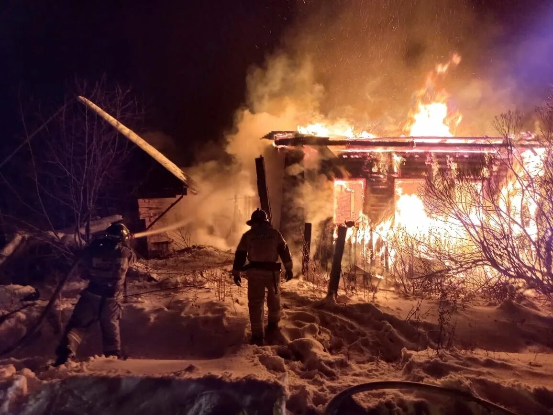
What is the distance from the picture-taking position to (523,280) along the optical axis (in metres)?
5.71

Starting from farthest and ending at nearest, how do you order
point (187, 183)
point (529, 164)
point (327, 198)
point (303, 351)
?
1. point (187, 183)
2. point (327, 198)
3. point (529, 164)
4. point (303, 351)

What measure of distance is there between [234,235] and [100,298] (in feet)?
37.1

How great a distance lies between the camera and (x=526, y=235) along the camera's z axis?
16.1ft

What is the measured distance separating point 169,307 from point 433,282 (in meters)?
4.97

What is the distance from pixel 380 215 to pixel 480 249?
19.0 ft

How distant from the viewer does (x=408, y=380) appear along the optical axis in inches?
148

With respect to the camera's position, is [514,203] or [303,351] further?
[514,203]

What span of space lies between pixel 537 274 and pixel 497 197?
4.02 ft

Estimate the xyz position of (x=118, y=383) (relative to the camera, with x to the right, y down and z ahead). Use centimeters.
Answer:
(-149, 166, 341)

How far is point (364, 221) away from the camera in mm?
10664

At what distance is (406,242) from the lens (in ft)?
24.8

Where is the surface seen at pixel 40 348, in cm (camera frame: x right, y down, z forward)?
(-354, 211, 541)

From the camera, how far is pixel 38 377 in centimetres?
359

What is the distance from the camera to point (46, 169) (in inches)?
405

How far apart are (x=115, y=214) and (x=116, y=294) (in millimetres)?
7740

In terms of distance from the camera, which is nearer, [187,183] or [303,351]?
[303,351]

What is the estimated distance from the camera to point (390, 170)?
1132 centimetres

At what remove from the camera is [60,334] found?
5.72 m

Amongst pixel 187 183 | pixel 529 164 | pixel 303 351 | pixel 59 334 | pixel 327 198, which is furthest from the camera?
pixel 187 183

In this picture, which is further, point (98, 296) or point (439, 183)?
point (439, 183)

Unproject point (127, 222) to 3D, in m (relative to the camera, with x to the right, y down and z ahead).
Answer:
(-5.15, 0.53, 12.53)

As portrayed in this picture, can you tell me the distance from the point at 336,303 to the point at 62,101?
8.42m
